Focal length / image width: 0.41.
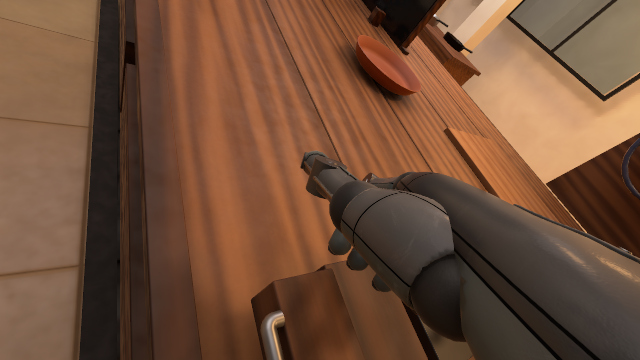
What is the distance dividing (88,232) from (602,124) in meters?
5.221

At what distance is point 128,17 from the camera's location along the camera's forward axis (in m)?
0.597

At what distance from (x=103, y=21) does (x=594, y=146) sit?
5225mm

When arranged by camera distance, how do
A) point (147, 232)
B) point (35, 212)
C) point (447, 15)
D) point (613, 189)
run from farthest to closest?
point (447, 15) > point (613, 189) > point (35, 212) > point (147, 232)

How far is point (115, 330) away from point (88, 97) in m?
1.017

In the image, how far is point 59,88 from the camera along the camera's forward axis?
1.189 meters

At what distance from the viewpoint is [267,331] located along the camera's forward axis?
17.0 centimetres

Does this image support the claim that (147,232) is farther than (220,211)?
No

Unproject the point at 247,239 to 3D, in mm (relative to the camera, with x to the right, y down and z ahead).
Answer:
(-78, 64, 298)

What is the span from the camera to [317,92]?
0.575 metres

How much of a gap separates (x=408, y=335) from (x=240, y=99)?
37.9cm

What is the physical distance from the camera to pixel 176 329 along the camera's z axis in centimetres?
19.5

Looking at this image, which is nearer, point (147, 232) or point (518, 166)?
point (147, 232)

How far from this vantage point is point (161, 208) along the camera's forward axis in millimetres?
238

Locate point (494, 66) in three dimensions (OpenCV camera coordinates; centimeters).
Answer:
(288.9, -187.9, 458.9)

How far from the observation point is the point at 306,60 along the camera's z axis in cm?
63.6

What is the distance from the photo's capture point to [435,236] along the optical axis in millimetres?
85

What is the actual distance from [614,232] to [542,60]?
424.2 centimetres

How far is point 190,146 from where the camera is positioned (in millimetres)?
328

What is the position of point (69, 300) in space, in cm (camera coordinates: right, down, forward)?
(-74.5, 35.8, 82.4)

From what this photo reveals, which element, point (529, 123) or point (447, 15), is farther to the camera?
point (447, 15)

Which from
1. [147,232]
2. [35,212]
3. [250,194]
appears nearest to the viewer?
[147,232]

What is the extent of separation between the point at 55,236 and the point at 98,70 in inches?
31.56
